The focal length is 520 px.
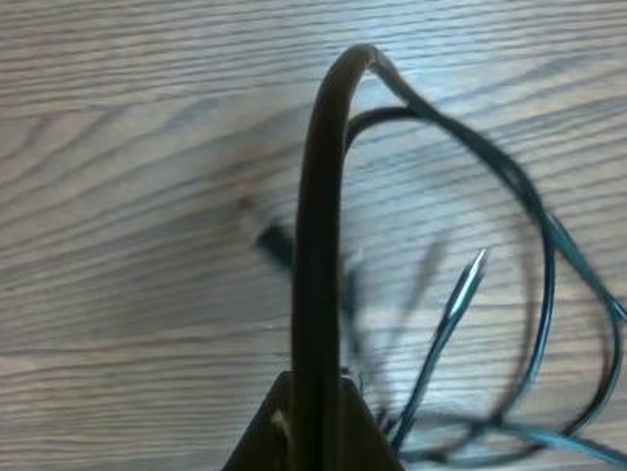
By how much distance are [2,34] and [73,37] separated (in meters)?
0.036

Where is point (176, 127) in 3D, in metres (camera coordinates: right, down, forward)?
(-0.070, -0.055, 0.263)

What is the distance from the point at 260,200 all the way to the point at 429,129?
3.75 inches

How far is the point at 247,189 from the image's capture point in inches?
10.58

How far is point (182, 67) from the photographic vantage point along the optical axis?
0.258m

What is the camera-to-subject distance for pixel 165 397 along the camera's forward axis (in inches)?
11.37

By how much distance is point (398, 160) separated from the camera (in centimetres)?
26.6

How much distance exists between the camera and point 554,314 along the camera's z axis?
0.280 metres

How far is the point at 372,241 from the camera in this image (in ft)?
0.897

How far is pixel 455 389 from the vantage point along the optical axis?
0.945 feet

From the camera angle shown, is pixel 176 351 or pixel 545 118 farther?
pixel 176 351

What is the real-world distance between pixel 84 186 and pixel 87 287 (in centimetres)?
5.4

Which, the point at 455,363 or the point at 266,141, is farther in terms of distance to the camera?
the point at 455,363

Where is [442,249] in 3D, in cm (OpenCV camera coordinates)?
(6.9, 0.8, 27.4)

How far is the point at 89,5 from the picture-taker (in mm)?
253

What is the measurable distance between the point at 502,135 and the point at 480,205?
0.124ft

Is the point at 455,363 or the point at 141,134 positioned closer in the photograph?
the point at 141,134

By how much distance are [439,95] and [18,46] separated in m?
0.214

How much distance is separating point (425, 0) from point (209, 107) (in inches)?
4.75

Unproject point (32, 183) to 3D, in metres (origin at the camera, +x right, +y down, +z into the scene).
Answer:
(-0.146, -0.027, 0.268)

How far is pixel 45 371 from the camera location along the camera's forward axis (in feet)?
0.940
